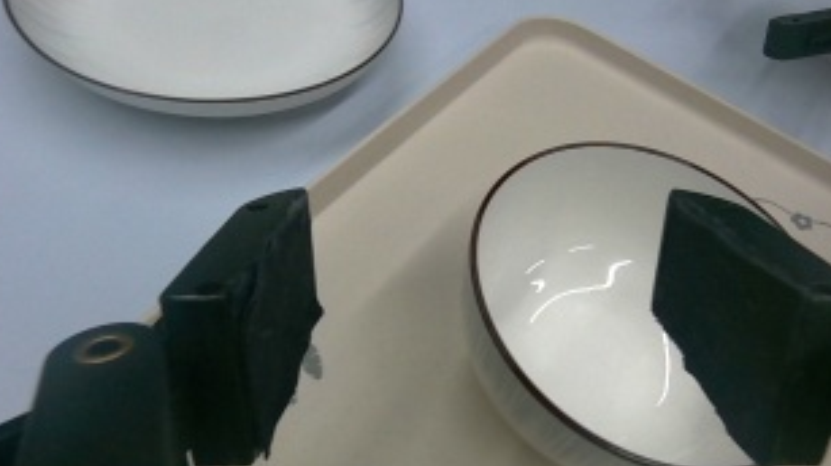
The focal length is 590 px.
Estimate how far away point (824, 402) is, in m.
0.076
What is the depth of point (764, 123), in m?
0.326
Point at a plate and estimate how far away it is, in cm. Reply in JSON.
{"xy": [201, 14], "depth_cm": 30.8}
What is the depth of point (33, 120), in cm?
25.6
